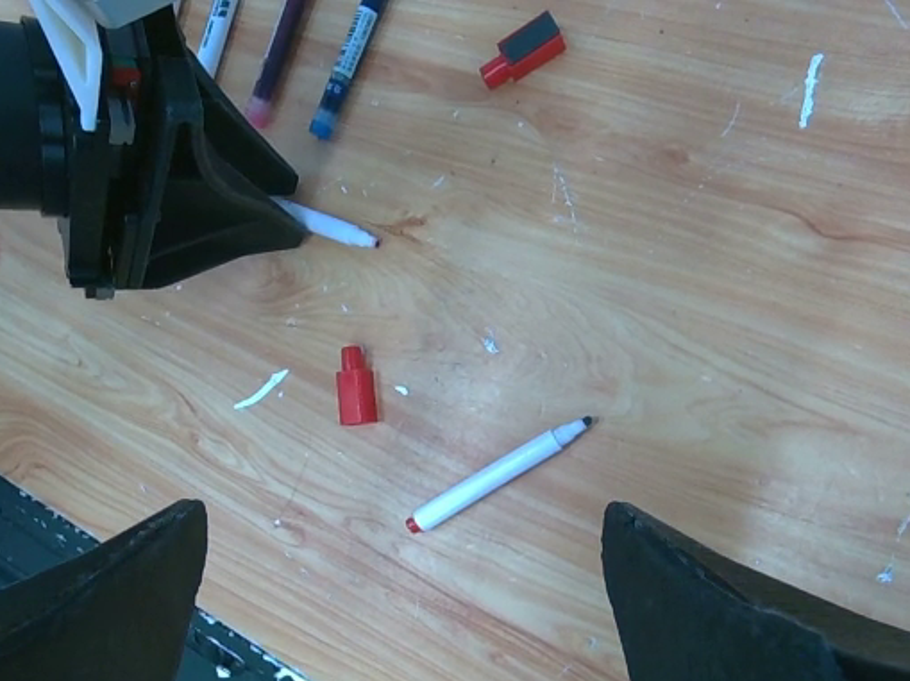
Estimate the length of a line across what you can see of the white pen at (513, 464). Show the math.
Physical span ≈ 8.6 cm
Edge pixels: (408, 528), (591, 417)
Span in the image = sqrt((591 - 408)^2 + (528 - 417)^2) = 214 px
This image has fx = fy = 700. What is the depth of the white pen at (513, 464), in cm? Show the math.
Depth = focal length * physical span / span in the image = 700 * 8.6 / 214 = 28.1 cm
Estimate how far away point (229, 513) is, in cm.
33.2
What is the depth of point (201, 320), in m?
0.34
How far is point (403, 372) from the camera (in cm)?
30.0
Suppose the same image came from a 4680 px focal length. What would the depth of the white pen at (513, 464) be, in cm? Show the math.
Depth = focal length * physical span / span in the image = 4680 * 8.6 / 214 = 188.1 cm
